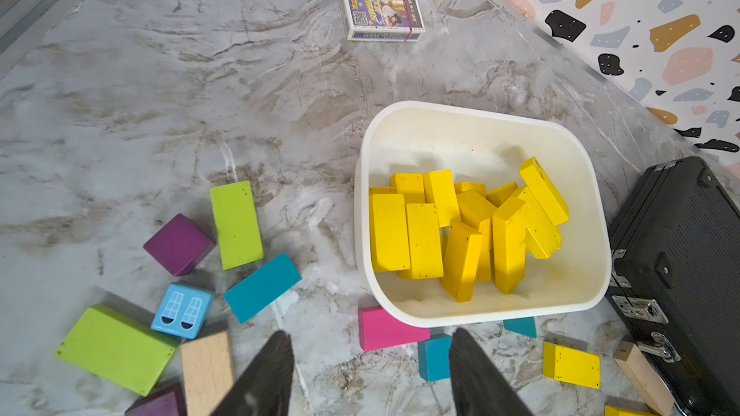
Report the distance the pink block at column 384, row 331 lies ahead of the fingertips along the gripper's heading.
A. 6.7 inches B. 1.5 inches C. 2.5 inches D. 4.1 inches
D.
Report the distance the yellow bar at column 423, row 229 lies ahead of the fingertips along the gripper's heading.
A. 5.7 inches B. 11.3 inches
A.
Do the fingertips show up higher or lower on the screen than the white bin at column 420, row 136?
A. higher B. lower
B.
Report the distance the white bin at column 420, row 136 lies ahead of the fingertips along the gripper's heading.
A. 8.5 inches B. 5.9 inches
A.
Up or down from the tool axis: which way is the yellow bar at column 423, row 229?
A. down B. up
A.
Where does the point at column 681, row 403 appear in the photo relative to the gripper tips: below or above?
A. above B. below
B.
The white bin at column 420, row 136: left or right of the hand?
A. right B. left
A.
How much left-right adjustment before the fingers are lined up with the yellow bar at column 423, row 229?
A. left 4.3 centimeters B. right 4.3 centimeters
B.
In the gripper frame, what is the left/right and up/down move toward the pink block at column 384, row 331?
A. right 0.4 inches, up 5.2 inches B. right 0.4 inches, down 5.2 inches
B.
